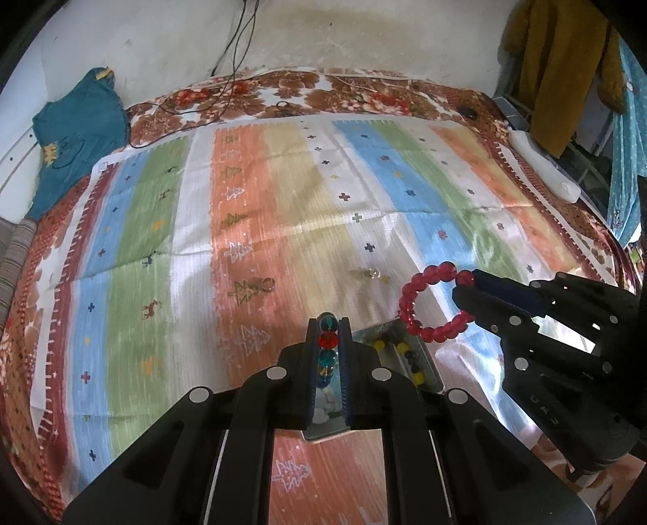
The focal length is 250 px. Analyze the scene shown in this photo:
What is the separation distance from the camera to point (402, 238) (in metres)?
0.383

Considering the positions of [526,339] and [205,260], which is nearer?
[526,339]

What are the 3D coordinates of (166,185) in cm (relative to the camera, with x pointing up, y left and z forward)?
(16.4, 32.7, 40.7)

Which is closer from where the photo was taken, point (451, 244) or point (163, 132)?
point (451, 244)

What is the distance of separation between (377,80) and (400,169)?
0.566m

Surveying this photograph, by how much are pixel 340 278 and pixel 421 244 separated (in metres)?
0.151

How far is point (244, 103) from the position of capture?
2.050 feet

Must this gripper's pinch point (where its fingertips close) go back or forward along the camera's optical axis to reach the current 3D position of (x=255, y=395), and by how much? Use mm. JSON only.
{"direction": "back", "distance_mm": 65}

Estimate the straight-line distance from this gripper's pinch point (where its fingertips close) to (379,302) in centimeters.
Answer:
20.5

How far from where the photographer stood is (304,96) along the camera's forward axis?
66.8 centimetres

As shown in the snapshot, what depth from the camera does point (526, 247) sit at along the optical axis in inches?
16.65

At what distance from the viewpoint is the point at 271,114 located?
609mm

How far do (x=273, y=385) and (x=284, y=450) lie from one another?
20.9 cm

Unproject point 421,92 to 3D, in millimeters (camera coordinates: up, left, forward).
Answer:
(703, -378, 773)

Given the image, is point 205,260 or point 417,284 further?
point 205,260

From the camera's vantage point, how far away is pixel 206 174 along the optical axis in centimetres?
43.0

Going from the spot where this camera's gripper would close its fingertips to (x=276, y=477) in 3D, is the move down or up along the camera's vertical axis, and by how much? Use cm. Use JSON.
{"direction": "down", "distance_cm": 18.3}

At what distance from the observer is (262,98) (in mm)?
643

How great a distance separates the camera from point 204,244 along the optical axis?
34.4 centimetres

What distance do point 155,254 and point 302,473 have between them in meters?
0.359

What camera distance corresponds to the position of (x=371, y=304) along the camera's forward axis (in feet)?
1.053

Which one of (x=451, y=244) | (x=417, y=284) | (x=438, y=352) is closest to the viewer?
(x=417, y=284)

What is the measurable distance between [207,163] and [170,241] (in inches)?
8.37

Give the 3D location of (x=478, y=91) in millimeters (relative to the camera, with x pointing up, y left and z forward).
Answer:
(844, -723, 805)

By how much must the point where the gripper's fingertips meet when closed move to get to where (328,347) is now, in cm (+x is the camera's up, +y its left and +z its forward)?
(-0.4, -0.1, -1.5)

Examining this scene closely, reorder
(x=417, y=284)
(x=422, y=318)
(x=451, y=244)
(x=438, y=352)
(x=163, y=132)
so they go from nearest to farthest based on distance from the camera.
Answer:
1. (x=417, y=284)
2. (x=438, y=352)
3. (x=422, y=318)
4. (x=451, y=244)
5. (x=163, y=132)

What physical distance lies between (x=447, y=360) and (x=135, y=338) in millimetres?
406
